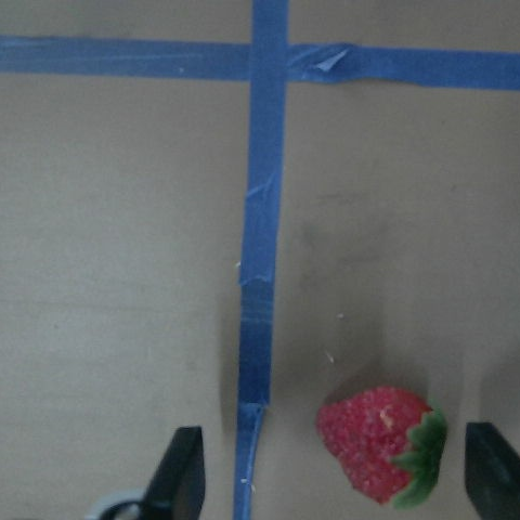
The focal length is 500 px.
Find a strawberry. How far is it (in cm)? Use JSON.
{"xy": [385, 436], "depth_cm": 13.7}
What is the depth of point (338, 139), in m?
0.14
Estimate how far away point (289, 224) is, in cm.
14.8
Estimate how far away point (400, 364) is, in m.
0.16
